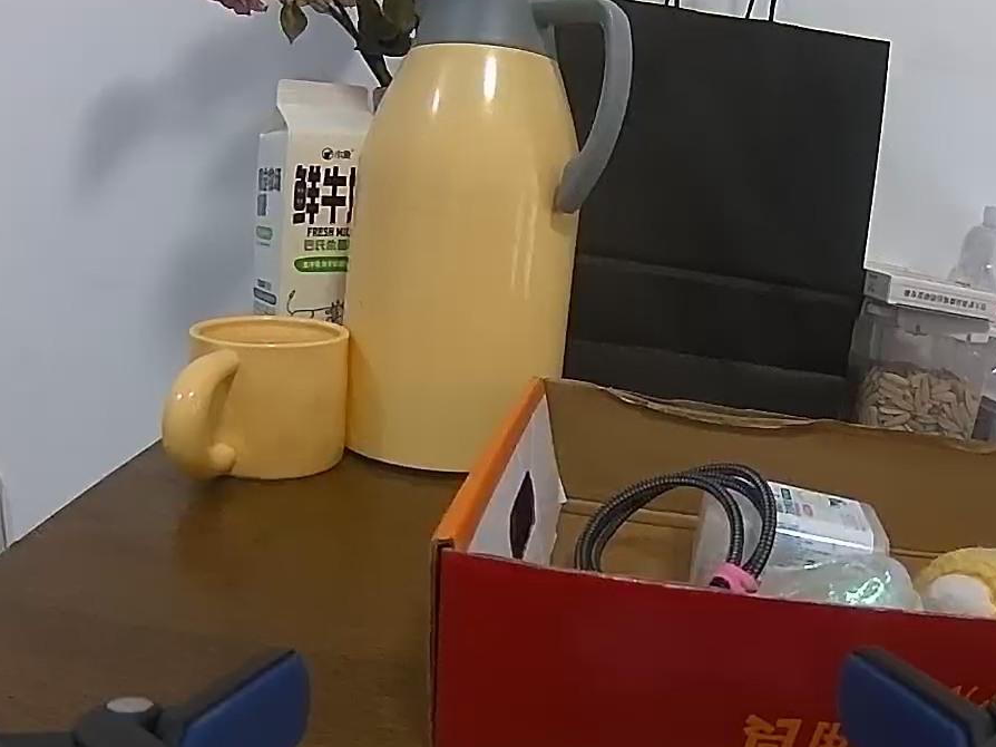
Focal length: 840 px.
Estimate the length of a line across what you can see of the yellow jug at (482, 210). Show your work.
True size ≈ 13.1 cm
Opposite edges: (359, 180), (575, 234)
Size in pixels = √((575 − 359)² + (234 − 180)²) = 223 px
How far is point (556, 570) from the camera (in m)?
0.21
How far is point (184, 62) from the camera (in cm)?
65.0
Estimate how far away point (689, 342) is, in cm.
61.5
